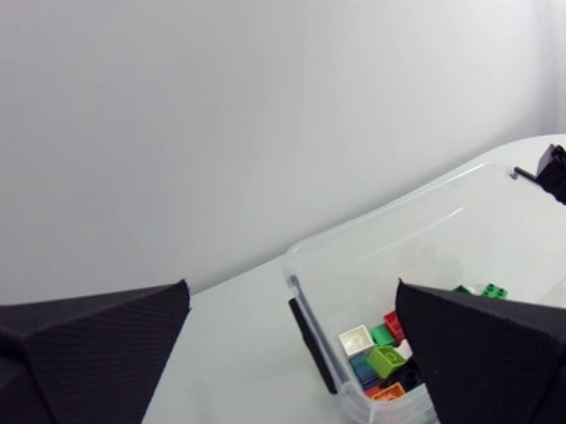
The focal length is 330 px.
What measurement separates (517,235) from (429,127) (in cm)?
35.7

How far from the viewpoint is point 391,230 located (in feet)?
1.074

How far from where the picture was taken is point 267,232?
22.86 inches

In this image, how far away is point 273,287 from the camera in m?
0.527

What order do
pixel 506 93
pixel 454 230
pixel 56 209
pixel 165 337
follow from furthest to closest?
pixel 506 93 > pixel 56 209 > pixel 454 230 > pixel 165 337

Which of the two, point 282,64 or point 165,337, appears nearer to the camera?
point 165,337

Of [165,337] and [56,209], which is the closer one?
[165,337]

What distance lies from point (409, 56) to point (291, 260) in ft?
1.513

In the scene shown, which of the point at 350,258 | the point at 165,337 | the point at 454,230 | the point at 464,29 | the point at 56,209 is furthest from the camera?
the point at 464,29

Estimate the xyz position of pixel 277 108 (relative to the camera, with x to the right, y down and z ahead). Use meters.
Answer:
(-0.008, -0.159, 0.491)

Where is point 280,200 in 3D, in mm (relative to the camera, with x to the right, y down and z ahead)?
(-4, -20, 562)

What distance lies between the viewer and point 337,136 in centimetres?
54.9

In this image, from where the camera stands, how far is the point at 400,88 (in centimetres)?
55.2

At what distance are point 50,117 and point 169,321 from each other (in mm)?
438

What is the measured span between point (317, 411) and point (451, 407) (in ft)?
1.041

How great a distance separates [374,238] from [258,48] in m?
0.316

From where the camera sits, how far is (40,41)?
1.039 ft

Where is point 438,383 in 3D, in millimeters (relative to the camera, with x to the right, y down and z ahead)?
(42, 48, 75)

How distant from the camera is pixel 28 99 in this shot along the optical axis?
34.4 centimetres

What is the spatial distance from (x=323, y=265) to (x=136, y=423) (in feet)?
0.861

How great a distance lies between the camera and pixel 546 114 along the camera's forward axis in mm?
769

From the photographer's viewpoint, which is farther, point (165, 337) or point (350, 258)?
point (350, 258)

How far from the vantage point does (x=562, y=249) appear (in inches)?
9.99
